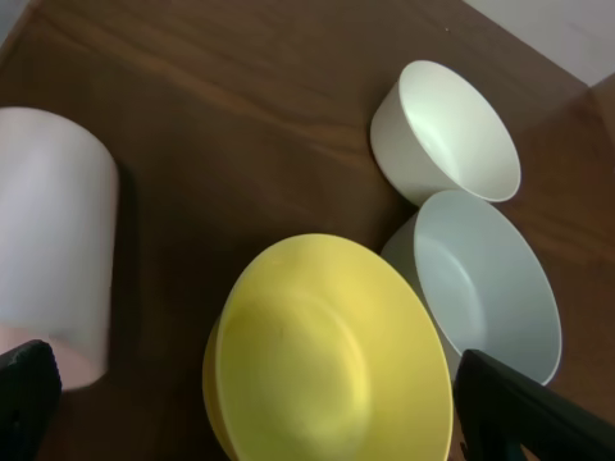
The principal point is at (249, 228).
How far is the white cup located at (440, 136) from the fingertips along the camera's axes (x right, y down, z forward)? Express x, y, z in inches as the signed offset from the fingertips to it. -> (6.4, -4.5, 10.1)
